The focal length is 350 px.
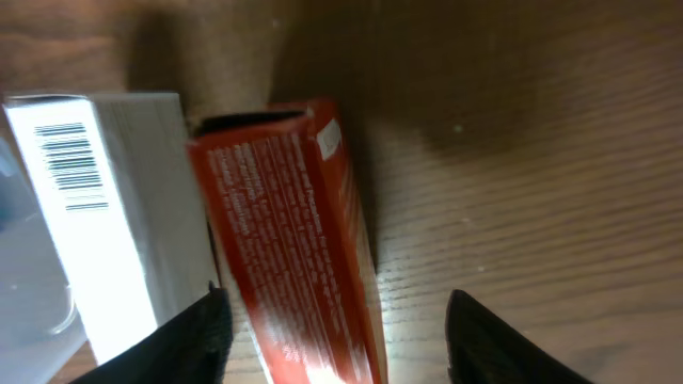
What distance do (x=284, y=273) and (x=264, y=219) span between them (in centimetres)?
1.4

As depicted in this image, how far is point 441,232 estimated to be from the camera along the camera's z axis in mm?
150

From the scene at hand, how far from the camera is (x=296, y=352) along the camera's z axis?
8.4 centimetres

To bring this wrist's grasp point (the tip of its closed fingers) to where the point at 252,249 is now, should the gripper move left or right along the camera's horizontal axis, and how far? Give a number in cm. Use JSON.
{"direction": "left", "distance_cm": 1.9}

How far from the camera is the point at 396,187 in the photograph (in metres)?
0.145

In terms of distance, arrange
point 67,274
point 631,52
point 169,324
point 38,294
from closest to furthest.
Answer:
1. point 169,324
2. point 67,274
3. point 631,52
4. point 38,294

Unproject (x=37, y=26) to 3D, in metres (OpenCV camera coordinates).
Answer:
(-0.113, -0.062, 0.130)

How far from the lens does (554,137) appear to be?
0.137m

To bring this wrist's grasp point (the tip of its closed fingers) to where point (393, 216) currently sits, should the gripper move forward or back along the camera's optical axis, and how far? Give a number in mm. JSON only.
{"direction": "forward", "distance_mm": 54}

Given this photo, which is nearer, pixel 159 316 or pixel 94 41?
pixel 159 316

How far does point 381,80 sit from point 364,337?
0.093m

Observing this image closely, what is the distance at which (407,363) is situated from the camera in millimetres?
171

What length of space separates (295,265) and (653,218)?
0.525ft

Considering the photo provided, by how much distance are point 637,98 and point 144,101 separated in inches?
7.10

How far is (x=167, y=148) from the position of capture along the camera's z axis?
123 millimetres

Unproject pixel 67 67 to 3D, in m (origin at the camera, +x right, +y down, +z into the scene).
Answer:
(-0.105, -0.048, 0.133)

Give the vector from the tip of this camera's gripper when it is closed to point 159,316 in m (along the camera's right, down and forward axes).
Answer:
(-0.056, 0.005, 0.014)

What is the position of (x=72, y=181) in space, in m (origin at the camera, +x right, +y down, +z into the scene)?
(-0.073, -0.002, 0.093)

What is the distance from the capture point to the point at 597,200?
144 mm

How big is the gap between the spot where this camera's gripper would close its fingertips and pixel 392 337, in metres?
0.084

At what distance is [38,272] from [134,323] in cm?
8.4

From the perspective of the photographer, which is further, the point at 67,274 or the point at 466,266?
the point at 466,266

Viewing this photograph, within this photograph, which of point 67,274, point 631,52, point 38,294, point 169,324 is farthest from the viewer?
point 38,294

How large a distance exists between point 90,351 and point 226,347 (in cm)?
13.1

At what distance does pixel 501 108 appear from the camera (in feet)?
0.442

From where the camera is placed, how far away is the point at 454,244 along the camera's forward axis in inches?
5.97
